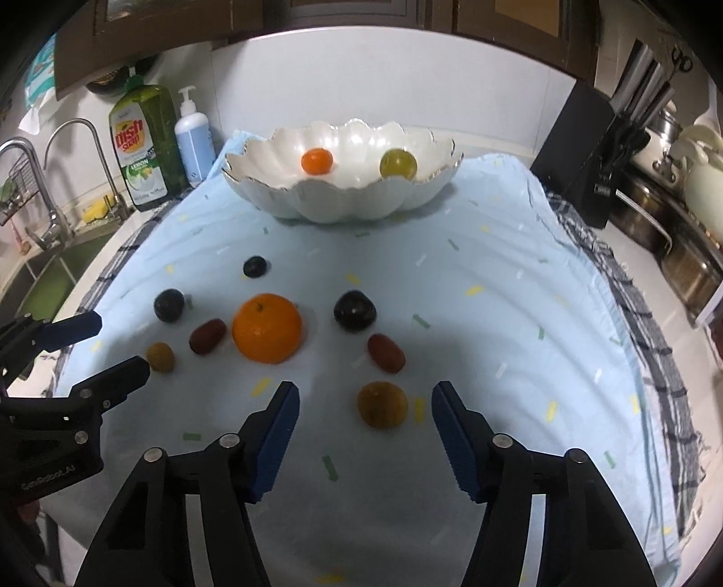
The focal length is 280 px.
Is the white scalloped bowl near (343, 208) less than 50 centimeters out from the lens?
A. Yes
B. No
A

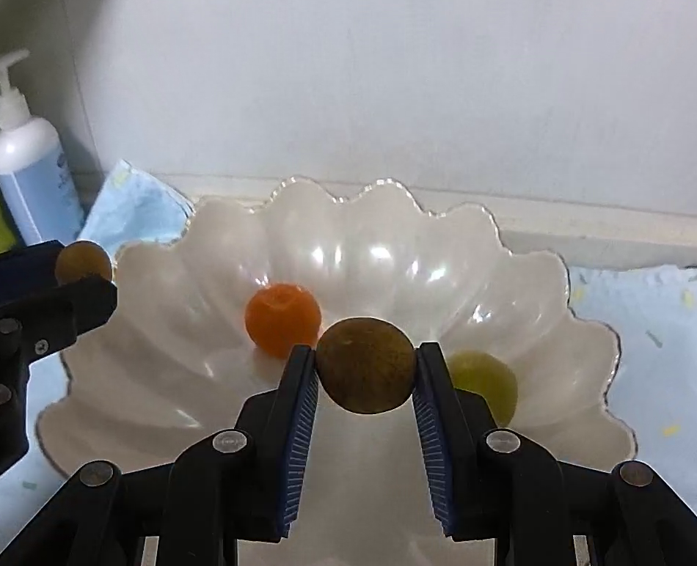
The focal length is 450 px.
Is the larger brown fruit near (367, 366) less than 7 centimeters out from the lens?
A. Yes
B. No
B

